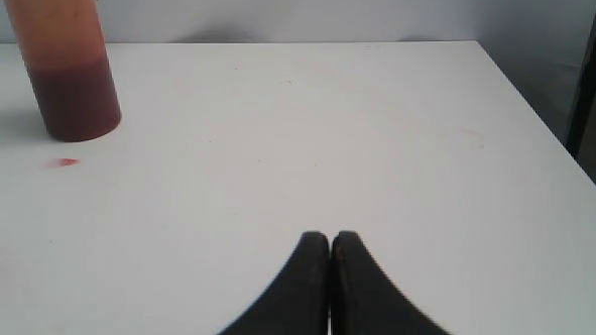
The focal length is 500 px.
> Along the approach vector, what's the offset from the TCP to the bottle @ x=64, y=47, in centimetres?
30.6 centimetres
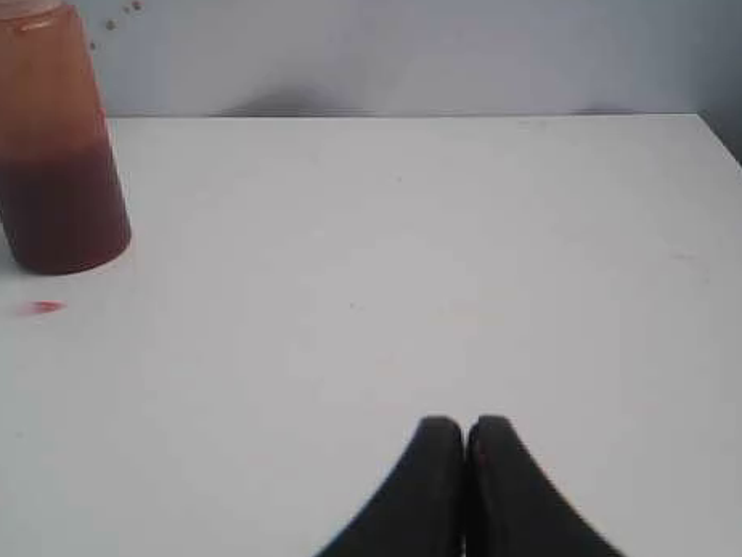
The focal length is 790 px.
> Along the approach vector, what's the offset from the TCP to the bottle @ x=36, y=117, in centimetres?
30.5 centimetres
